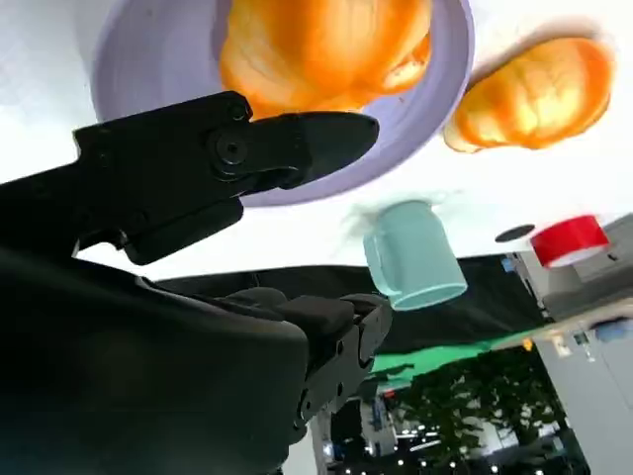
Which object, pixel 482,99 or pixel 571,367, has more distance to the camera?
The farther one is pixel 571,367.
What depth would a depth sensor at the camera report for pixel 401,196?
It's about 385 mm away.
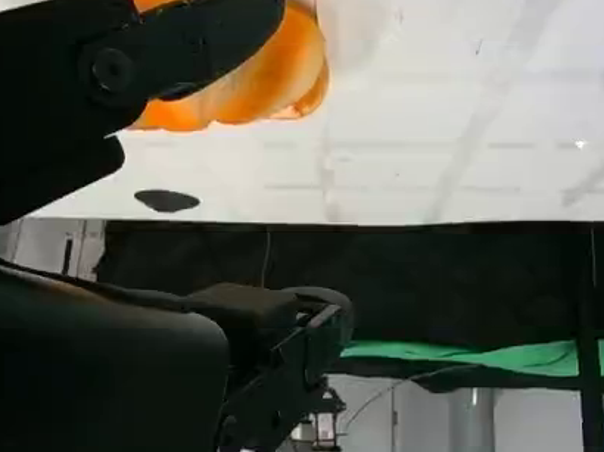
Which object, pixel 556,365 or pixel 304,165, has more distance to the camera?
The farther one is pixel 556,365.
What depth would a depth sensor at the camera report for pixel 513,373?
It's about 1045 mm away.
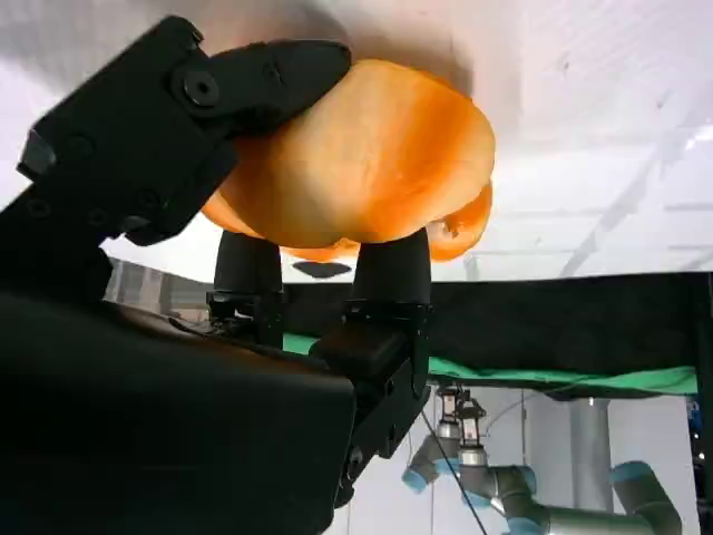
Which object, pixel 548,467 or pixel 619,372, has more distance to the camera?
The farther one is pixel 548,467.
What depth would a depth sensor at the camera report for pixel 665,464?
It's about 1257 mm away.
